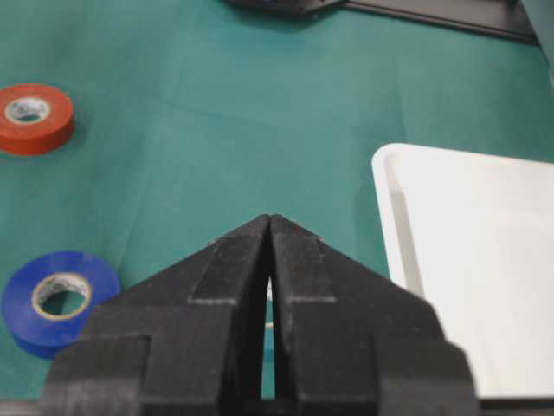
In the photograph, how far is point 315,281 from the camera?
10.1 centimetres

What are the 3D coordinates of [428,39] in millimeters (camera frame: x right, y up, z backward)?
(193, 223, -708)

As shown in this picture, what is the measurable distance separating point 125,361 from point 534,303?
433 mm

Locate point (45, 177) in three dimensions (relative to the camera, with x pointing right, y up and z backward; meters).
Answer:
(-0.183, 0.031, -0.448)

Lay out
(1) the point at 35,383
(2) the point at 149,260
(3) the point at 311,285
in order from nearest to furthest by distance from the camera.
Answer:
(3) the point at 311,285
(1) the point at 35,383
(2) the point at 149,260

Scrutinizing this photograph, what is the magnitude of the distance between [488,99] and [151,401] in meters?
0.641

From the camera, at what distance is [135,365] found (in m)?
0.078

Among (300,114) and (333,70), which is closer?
(300,114)

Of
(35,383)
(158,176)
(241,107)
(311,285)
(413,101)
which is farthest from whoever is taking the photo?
(413,101)

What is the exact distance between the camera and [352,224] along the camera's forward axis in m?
0.474

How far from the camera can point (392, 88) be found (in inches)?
24.41

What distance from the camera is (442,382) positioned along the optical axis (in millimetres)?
78

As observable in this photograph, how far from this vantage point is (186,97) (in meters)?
0.545

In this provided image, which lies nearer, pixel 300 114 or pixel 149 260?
pixel 149 260

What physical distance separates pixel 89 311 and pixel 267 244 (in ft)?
0.822

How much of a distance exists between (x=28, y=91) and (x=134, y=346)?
18.53 inches

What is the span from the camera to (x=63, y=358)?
0.079 meters

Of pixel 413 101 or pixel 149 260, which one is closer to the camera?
pixel 149 260

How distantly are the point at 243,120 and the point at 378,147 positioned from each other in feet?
0.438

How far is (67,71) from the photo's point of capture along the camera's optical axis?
53.9 cm

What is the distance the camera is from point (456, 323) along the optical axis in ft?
1.393

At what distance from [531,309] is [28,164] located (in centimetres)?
41.6

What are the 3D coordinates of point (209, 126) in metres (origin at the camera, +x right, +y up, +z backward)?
(-0.061, 0.084, -0.524)
